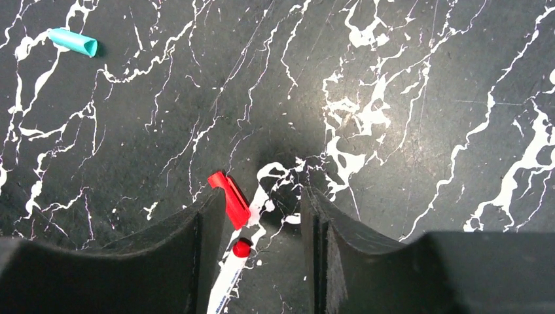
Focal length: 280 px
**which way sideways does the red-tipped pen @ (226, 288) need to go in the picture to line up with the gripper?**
right

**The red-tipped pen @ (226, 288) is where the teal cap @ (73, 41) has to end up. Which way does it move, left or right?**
right

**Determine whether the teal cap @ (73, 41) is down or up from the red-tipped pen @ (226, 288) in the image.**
up

